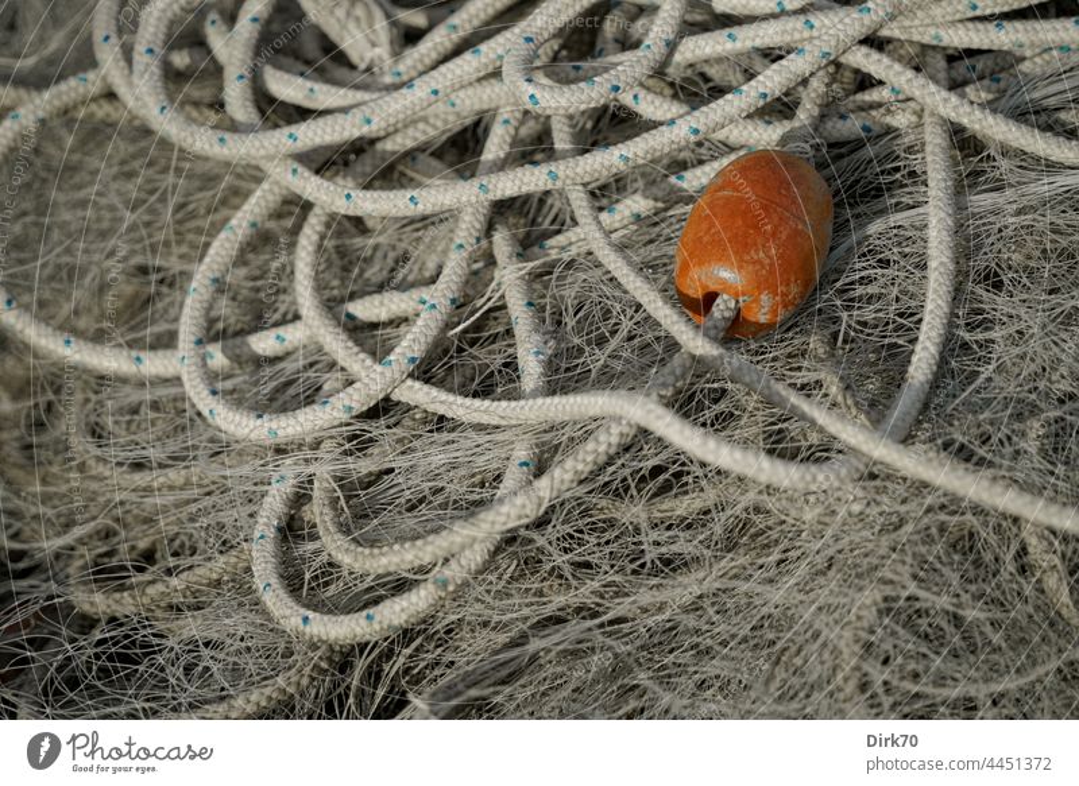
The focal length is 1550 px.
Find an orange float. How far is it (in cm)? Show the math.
Pixel: (755, 240)
Edge pixels: (702, 321), (797, 157)
Apparent size = sqrt((797 - 702)^2 + (321 - 157)^2) = 190 px
Real size: about 9.0 cm
Depth = focal length * real size / apparent size = 1550 * 9.0 / 190 = 73.4 cm
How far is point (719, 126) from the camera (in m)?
0.77
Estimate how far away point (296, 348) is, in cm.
83.3
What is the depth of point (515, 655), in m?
0.73
